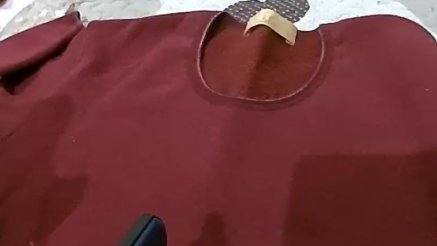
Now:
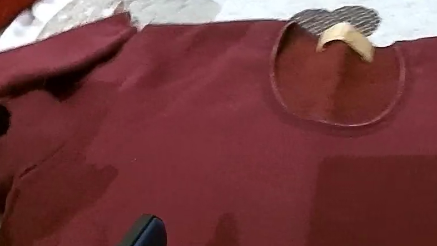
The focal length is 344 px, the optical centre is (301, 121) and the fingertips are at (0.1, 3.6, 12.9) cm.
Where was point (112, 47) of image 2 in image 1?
[60, 44]
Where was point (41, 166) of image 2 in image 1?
out of view
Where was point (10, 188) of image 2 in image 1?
out of view
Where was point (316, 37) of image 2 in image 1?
[244, 24]
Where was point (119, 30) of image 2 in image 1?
[68, 28]
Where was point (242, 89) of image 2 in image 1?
[171, 74]
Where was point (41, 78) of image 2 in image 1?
out of view
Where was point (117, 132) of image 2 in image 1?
[61, 119]
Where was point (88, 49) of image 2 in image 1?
[39, 47]
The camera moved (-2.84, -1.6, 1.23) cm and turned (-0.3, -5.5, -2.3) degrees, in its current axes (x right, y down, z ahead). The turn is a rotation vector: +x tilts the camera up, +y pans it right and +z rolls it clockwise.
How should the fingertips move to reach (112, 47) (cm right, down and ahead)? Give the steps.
Match in image 1: (60, 44)
Lens distortion: too large to triangulate
Depth ≈ 24.7 cm
Right of the camera ≈ -15.6 cm
Down from the camera ≈ -6.1 cm
Offset = (right, down, depth) - fingertips = (-15.6, -6.1, 24.7) - (0.1, 3.6, 12.9) = (-15.7, -9.7, 11.8) cm
Would closing now pinch that exact spot? no
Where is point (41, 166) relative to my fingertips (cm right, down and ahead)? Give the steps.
Match in image 1: out of view, so can't triangulate
Depth ≈ 16.5 cm
Right of the camera ≈ -16.0 cm
Down from the camera ≈ 2.7 cm
Offset = (right, down, depth) - fingertips = (-16.0, 2.7, 16.5) - (0.1, 3.6, 12.9) = (-16.1, -0.9, 3.6) cm
Would closing now pinch that exact spot? no
